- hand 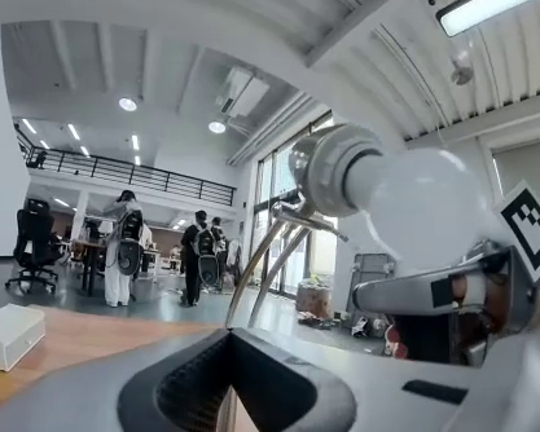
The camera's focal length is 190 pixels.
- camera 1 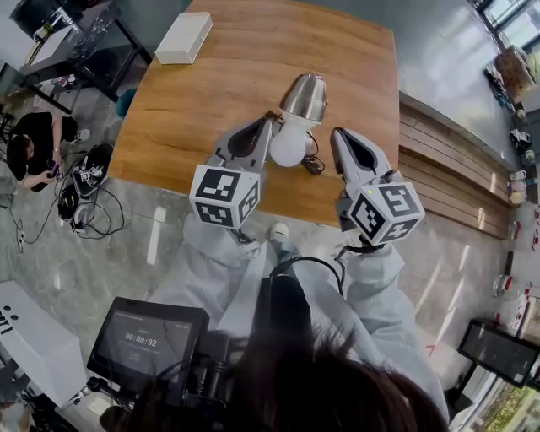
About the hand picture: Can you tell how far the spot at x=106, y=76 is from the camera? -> That's 4.1 metres.
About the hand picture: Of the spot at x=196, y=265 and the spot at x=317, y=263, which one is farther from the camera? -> The spot at x=317, y=263 is more distant.
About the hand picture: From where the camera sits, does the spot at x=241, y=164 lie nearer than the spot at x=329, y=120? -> No
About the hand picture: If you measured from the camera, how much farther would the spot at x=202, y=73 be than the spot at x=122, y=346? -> Something like 4.4 metres.
